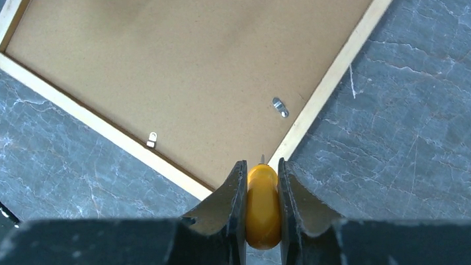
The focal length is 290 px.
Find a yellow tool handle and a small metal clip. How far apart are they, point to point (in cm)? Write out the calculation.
Yellow tool handle: at (262, 208), depth ≈ 8.6 cm
Small metal clip: at (278, 104), depth ≈ 29.6 cm
Offset in the image plane ≈ 5.5 cm
Depth offset = 29.6 - 8.6 = 21.0 cm
Straight-line distance = √(offset in the image plane² + depth offset²) = √(5.5² + 21.0²) = 21.7 cm
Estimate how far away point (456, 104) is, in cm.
28.6
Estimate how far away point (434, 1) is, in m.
0.279
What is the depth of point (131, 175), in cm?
32.0
